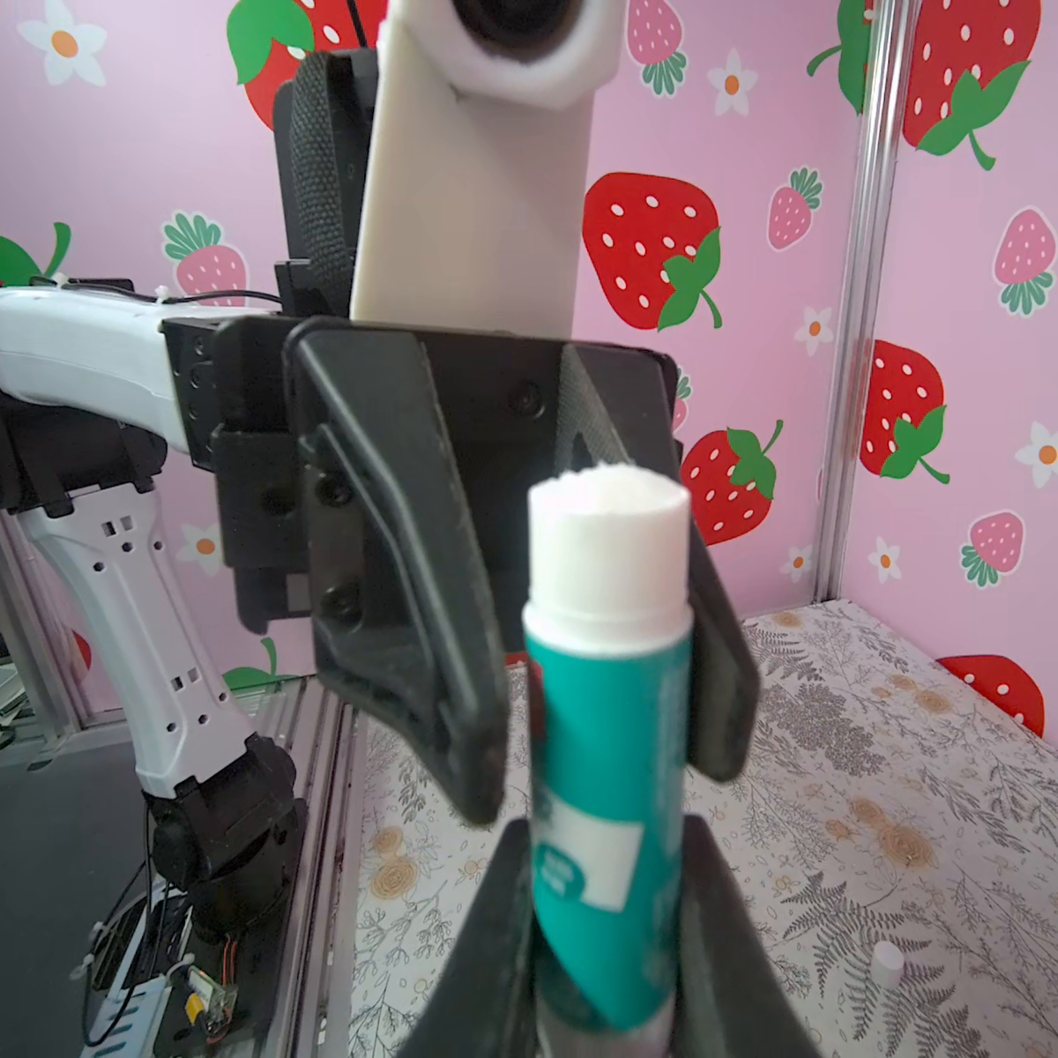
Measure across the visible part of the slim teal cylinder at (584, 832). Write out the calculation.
Real span ~ 1.8 cm
Edges: (532, 832), (681, 832)
Span in the image = 681 - 532 = 149 px
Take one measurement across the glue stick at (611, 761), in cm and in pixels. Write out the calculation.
Real span ~ 1.8 cm
Edges: (532, 761), (684, 761)
Span in the image = 684 - 532 = 152 px
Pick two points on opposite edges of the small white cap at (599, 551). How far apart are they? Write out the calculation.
Real span ~ 1.8 cm
Edges: (530, 551), (688, 551)
Span in the image = 688 - 530 = 158 px
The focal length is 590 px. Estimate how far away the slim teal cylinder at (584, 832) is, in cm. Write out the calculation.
Depth = focal length * real span / span in the image = 590 * 1.8 / 149 = 7.1 cm
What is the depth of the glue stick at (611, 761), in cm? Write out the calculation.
Depth = focal length * real span / span in the image = 590 * 1.8 / 152 = 7.0 cm
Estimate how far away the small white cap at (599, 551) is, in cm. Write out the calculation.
Depth = focal length * real span / span in the image = 590 * 1.8 / 158 = 6.7 cm
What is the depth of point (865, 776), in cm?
61.2
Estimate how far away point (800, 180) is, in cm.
76.1
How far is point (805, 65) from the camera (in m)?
0.716
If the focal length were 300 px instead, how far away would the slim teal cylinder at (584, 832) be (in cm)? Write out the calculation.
Depth = focal length * real span / span in the image = 300 * 1.8 / 149 = 3.6 cm
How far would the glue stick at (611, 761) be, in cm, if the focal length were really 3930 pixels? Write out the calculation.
Depth = focal length * real span / span in the image = 3930 * 1.8 / 152 = 46.5 cm
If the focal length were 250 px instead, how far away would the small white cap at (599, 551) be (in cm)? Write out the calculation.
Depth = focal length * real span / span in the image = 250 * 1.8 / 158 = 2.8 cm
